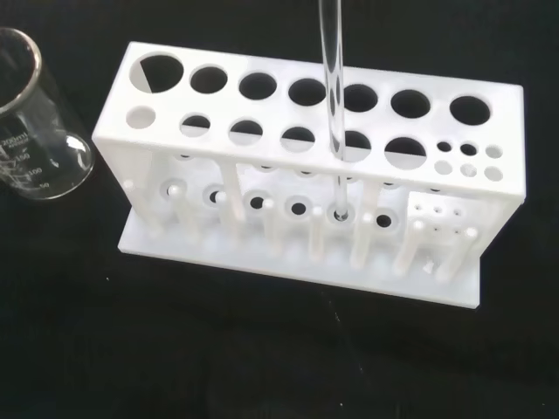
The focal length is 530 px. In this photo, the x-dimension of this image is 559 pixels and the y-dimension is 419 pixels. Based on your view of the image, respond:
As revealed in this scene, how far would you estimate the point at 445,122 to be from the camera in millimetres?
284

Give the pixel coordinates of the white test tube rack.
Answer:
[306, 175]

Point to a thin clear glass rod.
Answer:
(332,97)

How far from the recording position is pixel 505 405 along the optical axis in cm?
30.1

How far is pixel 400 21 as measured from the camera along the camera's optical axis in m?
0.44

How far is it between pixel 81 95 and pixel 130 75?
123 millimetres

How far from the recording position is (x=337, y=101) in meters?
0.25

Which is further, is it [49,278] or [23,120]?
[49,278]

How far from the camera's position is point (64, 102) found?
1.111 ft

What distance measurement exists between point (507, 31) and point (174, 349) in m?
0.35

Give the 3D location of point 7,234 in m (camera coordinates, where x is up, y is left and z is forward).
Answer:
(-0.016, 0.182, 0.358)

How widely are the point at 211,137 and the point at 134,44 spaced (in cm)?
8.5

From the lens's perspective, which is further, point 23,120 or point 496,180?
point 23,120

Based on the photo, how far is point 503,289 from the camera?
1.089 ft

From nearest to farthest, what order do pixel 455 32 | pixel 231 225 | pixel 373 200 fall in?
1. pixel 373 200
2. pixel 231 225
3. pixel 455 32

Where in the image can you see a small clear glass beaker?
[35,131]

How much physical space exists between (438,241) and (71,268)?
23.4 cm

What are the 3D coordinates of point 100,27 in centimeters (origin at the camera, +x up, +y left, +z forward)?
(15.1, 14.9, 44.3)

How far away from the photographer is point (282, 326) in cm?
32.5

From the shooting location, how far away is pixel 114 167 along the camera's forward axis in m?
0.31
